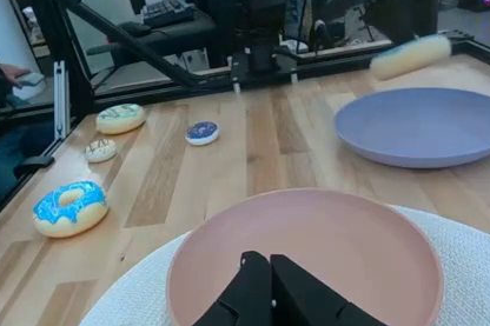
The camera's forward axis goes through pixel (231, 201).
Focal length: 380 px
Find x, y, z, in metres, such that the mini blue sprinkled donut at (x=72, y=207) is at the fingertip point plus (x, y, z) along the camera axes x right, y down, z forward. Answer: -0.177, -0.015, 0.297
